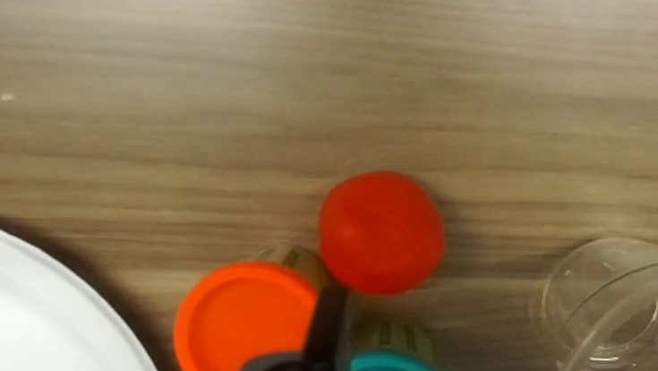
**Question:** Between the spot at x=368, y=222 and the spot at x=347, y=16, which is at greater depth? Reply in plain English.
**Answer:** The farther one is the spot at x=347, y=16.

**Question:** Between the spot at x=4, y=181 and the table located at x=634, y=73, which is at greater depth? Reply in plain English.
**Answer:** The farther one is the spot at x=4, y=181.

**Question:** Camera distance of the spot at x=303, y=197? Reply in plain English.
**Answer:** The depth is 26.1 centimeters.

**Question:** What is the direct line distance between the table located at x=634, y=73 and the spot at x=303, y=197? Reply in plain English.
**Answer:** Estimated: 13.4 centimeters.

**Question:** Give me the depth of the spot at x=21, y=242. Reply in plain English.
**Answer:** I'd estimate 25.8 centimeters.

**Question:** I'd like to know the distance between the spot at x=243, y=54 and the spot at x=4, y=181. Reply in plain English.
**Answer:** Approximately 10.9 centimeters.

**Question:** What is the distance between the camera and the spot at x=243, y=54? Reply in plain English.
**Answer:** It's about 25.5 centimeters away.

